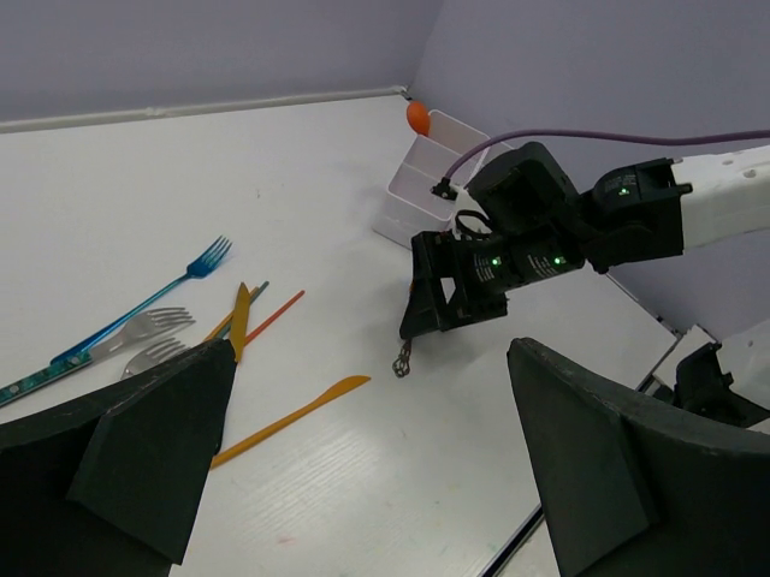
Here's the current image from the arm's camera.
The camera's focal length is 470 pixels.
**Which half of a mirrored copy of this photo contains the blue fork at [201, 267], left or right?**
right

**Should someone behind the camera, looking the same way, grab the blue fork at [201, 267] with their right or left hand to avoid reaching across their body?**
left

